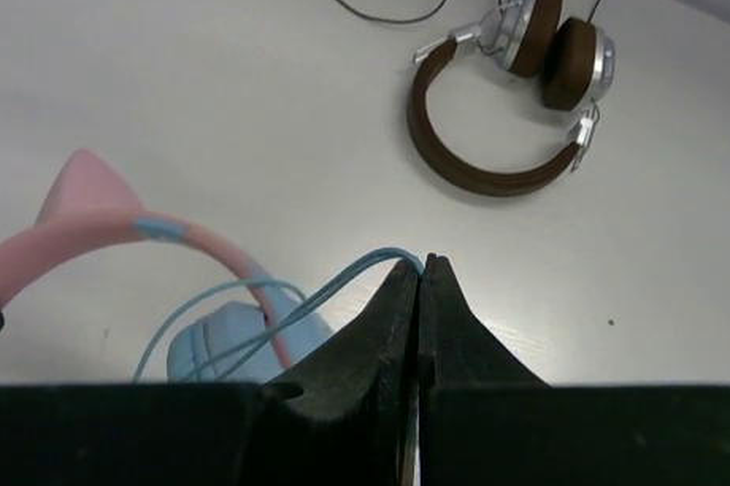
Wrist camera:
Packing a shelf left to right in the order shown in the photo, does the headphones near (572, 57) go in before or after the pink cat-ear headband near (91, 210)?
after

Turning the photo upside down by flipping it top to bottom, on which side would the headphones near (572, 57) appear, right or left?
right

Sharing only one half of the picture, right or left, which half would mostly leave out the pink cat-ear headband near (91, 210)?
right

